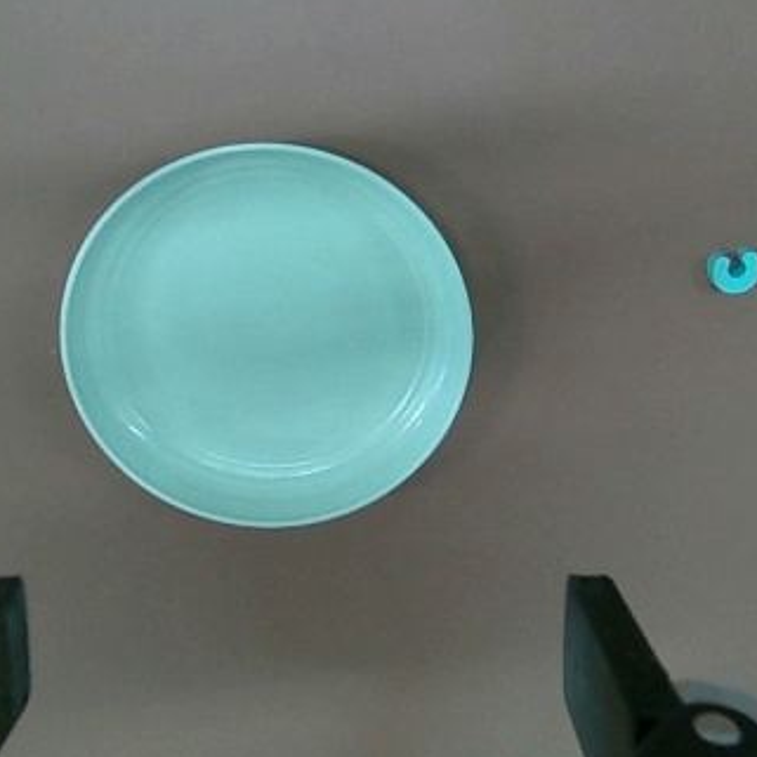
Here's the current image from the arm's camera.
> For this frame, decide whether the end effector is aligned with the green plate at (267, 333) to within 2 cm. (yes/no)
No
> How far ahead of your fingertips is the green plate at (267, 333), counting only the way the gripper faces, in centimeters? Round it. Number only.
30
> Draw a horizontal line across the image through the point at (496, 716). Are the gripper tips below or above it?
Above
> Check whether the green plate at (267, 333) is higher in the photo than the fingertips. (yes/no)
Yes
